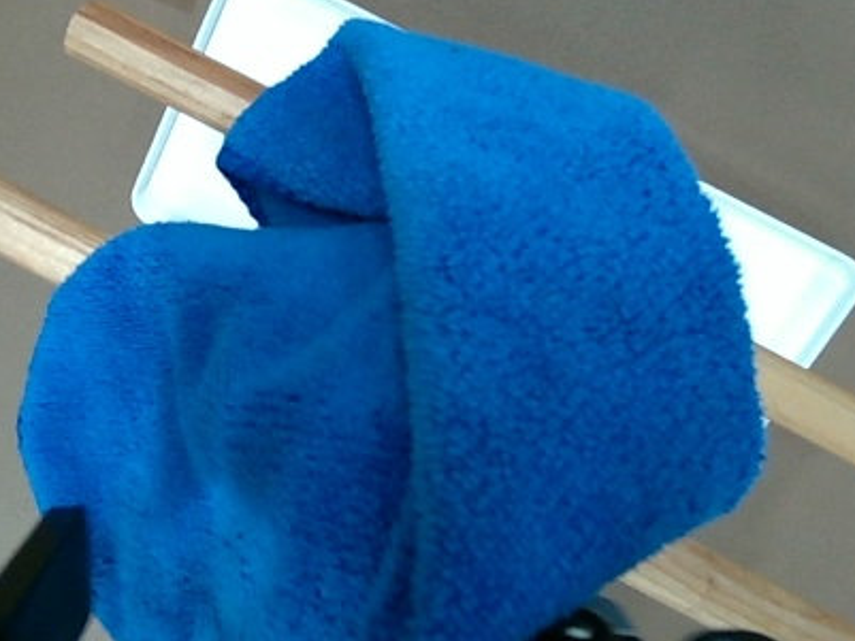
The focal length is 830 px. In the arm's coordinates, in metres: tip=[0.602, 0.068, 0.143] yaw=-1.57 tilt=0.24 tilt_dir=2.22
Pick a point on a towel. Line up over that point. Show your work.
Towel: at (363, 433)
Going straight down, the gripper lands at: (278, 536)
Error right in the image ≈ 0.022 m
Error up in the image ≈ 0.037 m
Image right, in the arm's axes = (cos(yaw), sin(yaw)) = (cos(-1.57), sin(-1.57)) = (0.001, -1.000)
Image up, in the arm's axes = (-sin(yaw), cos(yaw)) = (1.000, 0.001)
Move = error right × image right + error up × image up = 0.022 × (0.001, -1.000) + 0.037 × (1.000, 0.001) = (0.037, -0.022) m
Target = tip + move = (0.602, 0.068) + (0.037, -0.022) = (0.639, 0.046) m
Length of the move = √(0.037² + (-0.022)²) = 0.043 m
Lined up already (within 0.02 m)? 0.043 ≥ 0.02, so no
